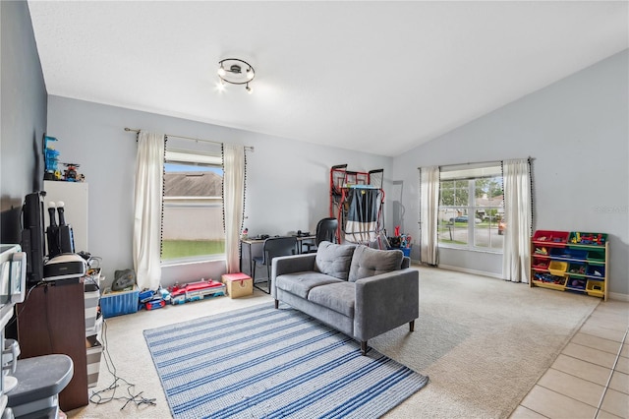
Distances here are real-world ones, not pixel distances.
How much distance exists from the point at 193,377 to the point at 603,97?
247 inches

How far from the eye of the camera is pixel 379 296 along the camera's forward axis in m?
2.46

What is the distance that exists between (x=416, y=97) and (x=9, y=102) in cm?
439

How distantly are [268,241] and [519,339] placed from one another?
3.07 m

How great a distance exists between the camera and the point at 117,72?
290cm

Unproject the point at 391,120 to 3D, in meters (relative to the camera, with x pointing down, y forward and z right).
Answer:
(-1.58, 4.94, 1.37)

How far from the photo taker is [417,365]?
7.45 feet

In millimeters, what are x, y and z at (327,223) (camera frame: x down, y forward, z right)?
(257, 5035, 240)

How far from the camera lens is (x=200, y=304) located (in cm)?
367

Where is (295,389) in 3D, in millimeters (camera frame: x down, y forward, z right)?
(1261, 1949, -134)

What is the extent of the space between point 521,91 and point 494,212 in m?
2.12

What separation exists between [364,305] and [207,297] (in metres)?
2.50

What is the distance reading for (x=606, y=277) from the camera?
3914 millimetres

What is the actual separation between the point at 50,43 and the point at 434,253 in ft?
21.2

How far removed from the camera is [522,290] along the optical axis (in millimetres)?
4355

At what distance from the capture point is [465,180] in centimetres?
564

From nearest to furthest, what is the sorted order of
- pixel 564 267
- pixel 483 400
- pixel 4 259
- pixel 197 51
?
1. pixel 4 259
2. pixel 483 400
3. pixel 197 51
4. pixel 564 267

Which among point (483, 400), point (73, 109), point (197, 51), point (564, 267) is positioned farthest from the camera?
point (564, 267)

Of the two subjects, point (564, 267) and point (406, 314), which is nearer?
point (406, 314)

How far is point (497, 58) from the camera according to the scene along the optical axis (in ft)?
12.0

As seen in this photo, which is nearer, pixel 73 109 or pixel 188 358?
pixel 188 358

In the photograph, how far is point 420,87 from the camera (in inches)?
157

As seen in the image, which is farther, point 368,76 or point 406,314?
point 368,76
